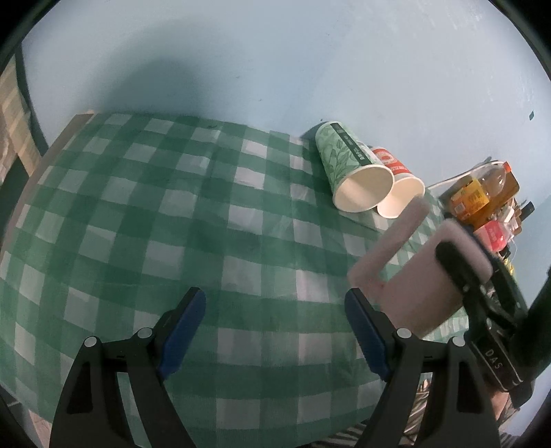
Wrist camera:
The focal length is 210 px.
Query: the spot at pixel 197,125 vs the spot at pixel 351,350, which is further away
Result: The spot at pixel 197,125 is the more distant one.
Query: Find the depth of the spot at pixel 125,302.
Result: The depth is 5.2 inches.
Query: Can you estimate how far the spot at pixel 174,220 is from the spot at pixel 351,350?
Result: Straight line: 8.5 inches.
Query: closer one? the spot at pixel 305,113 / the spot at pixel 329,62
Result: Should be the spot at pixel 329,62.
